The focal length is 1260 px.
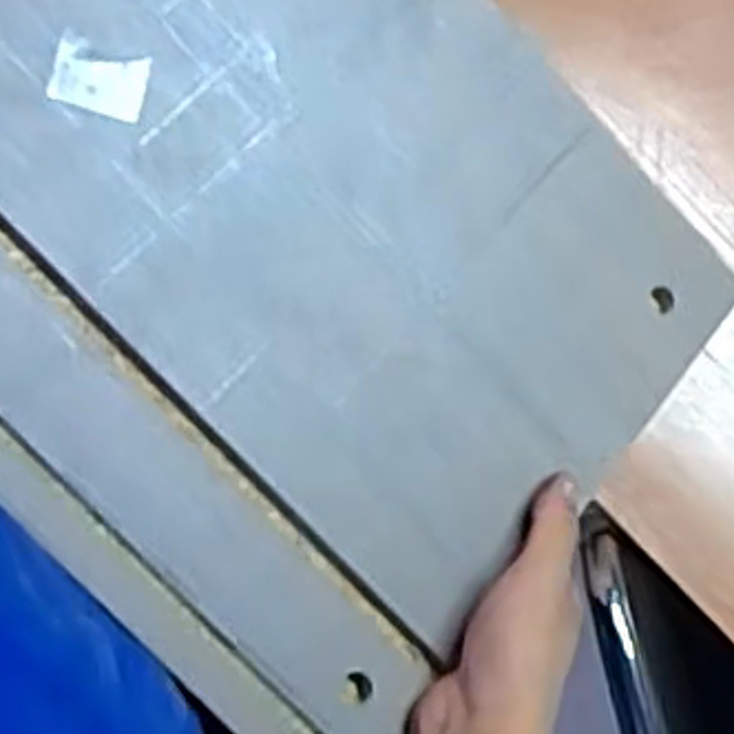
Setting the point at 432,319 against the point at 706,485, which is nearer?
the point at 432,319

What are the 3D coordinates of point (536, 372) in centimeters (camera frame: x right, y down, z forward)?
(8.1, 0.2, 60.4)

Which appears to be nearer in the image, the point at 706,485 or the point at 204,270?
the point at 204,270

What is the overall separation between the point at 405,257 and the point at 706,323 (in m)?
0.165

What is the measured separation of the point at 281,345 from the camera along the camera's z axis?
55.3 centimetres

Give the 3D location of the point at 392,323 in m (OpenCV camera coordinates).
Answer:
(0.012, -0.020, 0.577)

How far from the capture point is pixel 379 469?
0.570 meters

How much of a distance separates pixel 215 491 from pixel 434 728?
132mm

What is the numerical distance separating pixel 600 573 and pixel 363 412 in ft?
1.092

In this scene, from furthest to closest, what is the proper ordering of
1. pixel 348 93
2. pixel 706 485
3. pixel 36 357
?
pixel 706 485 → pixel 348 93 → pixel 36 357

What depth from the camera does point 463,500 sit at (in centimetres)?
58.2

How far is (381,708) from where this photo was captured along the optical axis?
55.5 cm

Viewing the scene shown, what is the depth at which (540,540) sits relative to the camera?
0.561 metres

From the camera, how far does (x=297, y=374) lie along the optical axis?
55.7 centimetres

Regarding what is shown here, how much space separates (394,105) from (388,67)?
1.8 centimetres

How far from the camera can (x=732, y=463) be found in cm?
86.2

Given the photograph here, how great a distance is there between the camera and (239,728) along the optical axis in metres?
0.537

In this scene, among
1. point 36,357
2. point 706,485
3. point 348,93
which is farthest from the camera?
point 706,485

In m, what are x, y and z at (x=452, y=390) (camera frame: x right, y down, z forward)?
(0.039, 0.010, 0.587)

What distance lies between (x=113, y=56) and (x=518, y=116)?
0.654 ft

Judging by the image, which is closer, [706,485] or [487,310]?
[487,310]

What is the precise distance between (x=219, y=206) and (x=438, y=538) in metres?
0.177

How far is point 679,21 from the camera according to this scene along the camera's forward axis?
90.5 centimetres
